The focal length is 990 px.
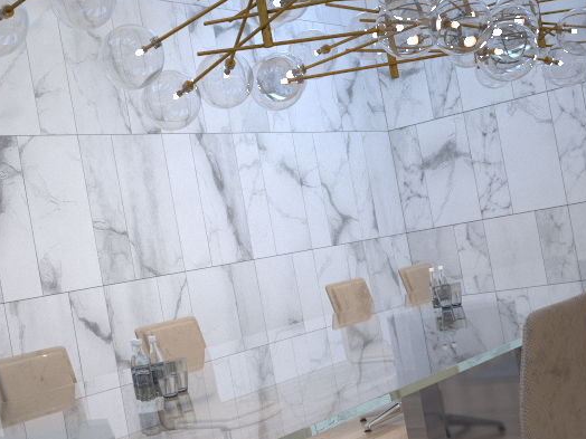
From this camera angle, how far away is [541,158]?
433 inches

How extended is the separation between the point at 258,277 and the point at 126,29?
559cm

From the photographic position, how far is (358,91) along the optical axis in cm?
1167

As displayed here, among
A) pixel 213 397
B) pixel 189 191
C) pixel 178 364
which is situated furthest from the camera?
pixel 189 191

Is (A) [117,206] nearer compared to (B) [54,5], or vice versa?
(B) [54,5]

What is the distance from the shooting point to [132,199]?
27.6ft

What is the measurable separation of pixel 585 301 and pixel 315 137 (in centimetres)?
804

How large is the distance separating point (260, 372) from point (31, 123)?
4.62m

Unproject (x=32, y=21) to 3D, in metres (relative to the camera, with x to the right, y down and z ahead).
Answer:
(-2.07, -1.58, 7.84)

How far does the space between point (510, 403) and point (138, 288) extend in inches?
162

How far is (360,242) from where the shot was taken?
11182 mm

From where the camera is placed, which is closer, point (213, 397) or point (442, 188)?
point (213, 397)

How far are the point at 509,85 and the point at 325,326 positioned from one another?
21.7 feet

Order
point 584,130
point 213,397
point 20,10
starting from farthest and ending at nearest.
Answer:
point 584,130 > point 20,10 > point 213,397

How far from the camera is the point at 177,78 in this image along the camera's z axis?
14.9 ft

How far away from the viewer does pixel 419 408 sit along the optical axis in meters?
5.00

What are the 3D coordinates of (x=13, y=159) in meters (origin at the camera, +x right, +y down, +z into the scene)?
(-2.12, -0.46, 7.46)

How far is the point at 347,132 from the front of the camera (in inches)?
446

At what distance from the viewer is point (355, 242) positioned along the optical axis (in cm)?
1109

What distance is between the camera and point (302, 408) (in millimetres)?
2665

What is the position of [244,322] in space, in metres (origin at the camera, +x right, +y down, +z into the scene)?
(-0.46, 0.97, 9.34)

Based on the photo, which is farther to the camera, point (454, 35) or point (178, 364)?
point (454, 35)

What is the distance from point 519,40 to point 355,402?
2.56m
